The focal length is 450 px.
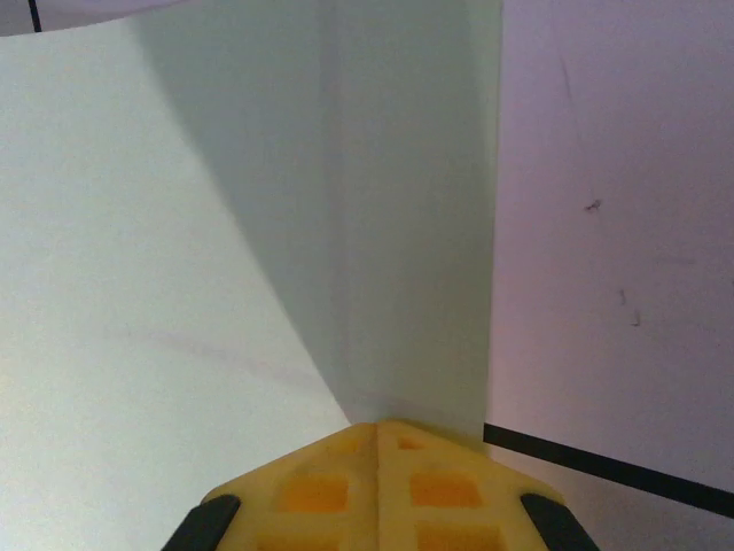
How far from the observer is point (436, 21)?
68 millimetres

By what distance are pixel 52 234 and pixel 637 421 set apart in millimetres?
172

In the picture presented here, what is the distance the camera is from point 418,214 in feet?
0.255

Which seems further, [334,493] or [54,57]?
[54,57]

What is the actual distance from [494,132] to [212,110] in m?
0.062

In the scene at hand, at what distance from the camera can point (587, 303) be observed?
0.067 meters

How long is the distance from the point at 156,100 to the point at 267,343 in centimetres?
6.3

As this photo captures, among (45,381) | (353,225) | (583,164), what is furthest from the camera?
(45,381)

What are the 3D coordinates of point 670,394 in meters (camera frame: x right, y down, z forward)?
(0.043, 0.016, 0.064)

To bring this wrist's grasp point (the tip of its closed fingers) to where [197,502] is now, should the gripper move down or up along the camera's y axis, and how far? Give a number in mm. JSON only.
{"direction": "down", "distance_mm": 36}

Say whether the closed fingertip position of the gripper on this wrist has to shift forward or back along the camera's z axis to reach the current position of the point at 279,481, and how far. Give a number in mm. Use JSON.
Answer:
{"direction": "back", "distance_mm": 24}

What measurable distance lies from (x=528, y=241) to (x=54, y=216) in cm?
15.0

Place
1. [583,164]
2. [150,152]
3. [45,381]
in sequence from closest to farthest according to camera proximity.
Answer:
[583,164] → [150,152] → [45,381]

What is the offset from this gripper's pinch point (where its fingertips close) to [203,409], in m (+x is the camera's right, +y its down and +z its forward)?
(-0.048, 0.002, 0.035)

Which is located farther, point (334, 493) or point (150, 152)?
point (150, 152)

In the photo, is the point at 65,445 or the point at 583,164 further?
the point at 65,445

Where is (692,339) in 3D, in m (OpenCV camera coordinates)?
(0.044, 0.008, 0.060)

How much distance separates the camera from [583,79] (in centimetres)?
6.0

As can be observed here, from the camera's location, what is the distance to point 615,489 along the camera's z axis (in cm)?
7.1

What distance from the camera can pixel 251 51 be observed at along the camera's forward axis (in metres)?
0.088

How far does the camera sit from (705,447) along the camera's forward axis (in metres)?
0.063

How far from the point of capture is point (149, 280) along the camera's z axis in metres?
0.126

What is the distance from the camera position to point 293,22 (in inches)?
3.19

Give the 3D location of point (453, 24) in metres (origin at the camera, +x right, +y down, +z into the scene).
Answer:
(0.013, -0.038, 0.067)

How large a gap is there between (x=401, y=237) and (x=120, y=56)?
0.282ft

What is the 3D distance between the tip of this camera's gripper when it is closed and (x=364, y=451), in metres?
0.017

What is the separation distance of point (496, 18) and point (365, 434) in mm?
71
